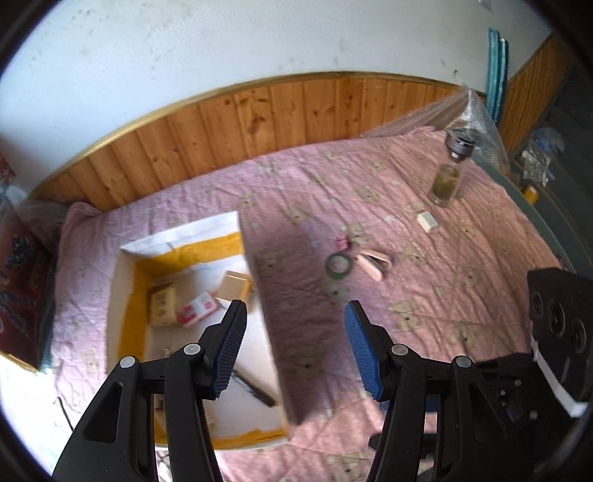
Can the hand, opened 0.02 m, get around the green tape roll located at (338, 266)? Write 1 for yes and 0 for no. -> 0
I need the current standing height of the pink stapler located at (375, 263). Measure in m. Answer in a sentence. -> Its top is 0.021 m up.
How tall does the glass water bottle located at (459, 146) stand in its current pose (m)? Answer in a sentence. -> It's 0.179 m tall.
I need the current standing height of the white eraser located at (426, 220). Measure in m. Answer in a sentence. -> It stands 0.018 m high.
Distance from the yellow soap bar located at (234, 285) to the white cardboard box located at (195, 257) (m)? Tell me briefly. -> Roughly 0.099 m in a straight line.
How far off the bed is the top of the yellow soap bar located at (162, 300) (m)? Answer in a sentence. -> It reaches 0.027 m.
